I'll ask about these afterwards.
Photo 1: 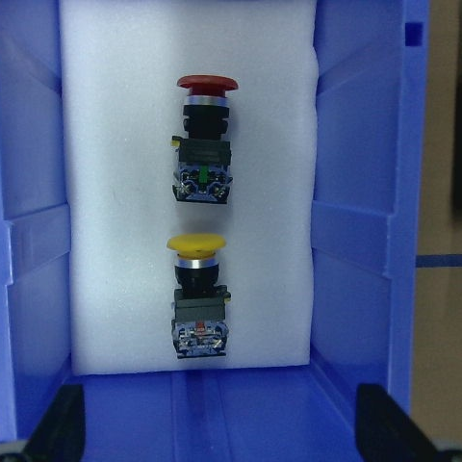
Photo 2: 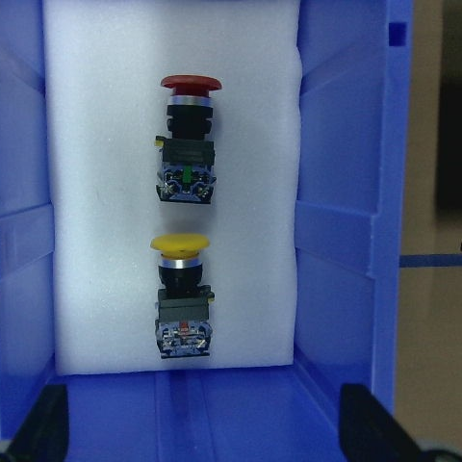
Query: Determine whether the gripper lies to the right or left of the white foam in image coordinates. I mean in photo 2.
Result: Right.
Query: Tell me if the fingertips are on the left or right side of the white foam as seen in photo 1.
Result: Right.
